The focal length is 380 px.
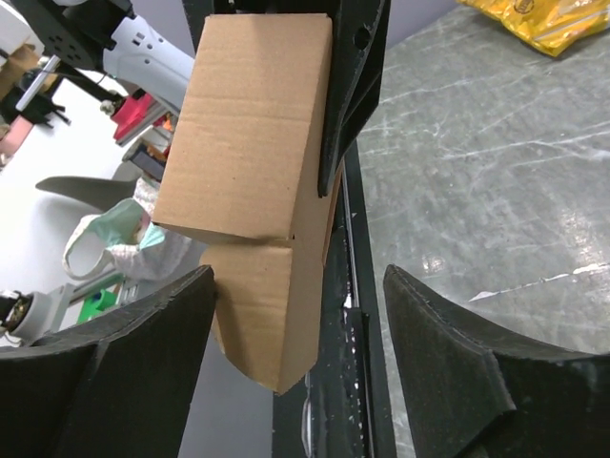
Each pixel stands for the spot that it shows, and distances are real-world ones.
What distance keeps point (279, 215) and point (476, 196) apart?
354mm

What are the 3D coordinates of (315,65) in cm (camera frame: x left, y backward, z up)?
(-0.1, -15.7, 6.8)

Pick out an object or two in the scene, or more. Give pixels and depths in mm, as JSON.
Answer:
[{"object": "box", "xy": [253, 125], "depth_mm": 156}]

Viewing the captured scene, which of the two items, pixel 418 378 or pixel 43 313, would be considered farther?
pixel 43 313

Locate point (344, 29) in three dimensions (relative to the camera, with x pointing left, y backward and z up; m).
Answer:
(-0.015, -0.175, 0.093)

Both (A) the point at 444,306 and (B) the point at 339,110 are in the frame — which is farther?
(B) the point at 339,110

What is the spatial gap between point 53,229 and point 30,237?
0.115 m

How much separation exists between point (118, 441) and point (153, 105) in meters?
1.406

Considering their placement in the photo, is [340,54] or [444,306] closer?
[444,306]

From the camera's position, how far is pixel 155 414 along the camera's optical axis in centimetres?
9.4

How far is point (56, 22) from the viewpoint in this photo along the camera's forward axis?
37.4 cm

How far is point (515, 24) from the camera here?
0.482 meters

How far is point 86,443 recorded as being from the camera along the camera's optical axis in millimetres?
70

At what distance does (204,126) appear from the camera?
6.30 inches

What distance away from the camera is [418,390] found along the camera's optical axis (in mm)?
101

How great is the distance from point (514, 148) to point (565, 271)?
16.2 cm

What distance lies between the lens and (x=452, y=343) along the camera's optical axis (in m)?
0.077

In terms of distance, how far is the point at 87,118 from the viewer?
2.326 metres
